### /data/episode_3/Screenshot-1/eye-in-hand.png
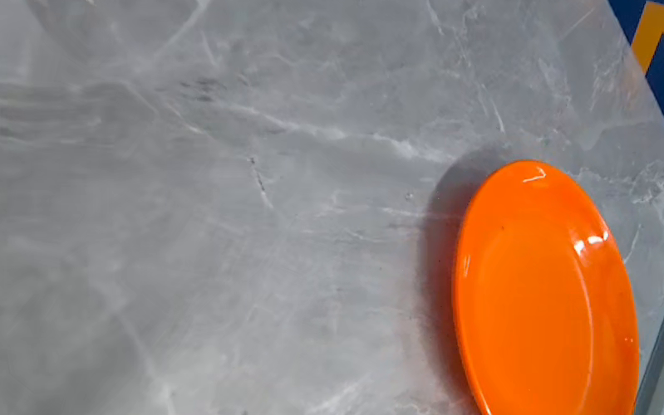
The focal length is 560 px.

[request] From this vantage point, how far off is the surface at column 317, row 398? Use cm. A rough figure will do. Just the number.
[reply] 20
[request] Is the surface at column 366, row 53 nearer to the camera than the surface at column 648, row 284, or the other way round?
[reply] surface at column 366, row 53
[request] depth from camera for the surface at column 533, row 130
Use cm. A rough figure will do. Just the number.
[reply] 34
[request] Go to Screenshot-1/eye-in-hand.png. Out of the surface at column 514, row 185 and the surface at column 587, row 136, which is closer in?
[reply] surface at column 514, row 185
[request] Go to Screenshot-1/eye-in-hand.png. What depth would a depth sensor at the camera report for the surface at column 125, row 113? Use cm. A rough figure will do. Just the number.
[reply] 19
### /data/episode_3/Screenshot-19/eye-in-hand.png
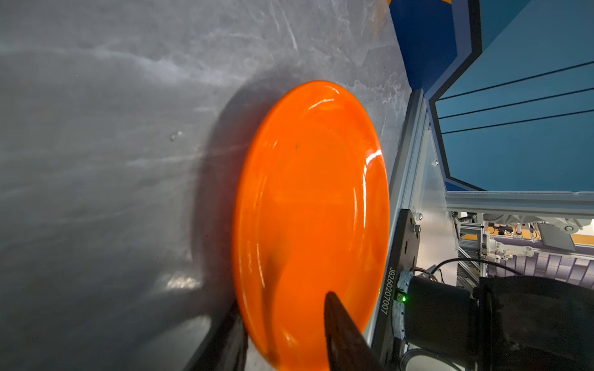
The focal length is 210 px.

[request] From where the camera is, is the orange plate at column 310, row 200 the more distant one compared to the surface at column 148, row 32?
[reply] Yes
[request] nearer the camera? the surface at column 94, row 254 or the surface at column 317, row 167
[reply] surface at column 94, row 254
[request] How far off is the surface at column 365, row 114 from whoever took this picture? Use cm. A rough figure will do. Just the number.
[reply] 15
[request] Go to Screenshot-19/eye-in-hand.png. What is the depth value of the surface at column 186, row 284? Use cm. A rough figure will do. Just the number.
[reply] 8
